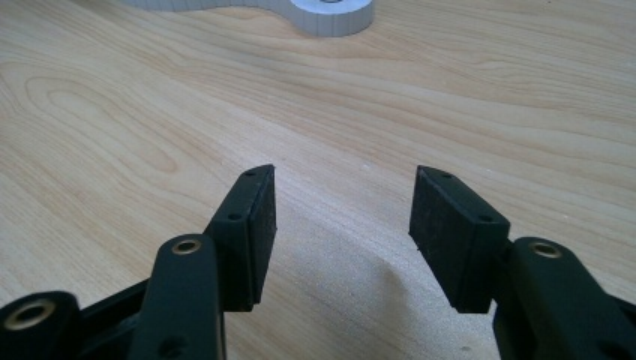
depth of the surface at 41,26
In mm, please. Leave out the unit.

225

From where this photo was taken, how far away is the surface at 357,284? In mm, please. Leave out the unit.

116

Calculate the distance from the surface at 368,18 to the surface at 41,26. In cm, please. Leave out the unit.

22.6

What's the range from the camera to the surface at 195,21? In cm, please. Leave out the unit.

22.4

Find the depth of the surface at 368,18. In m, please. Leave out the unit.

0.212

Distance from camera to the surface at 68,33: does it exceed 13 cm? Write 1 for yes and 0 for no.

1

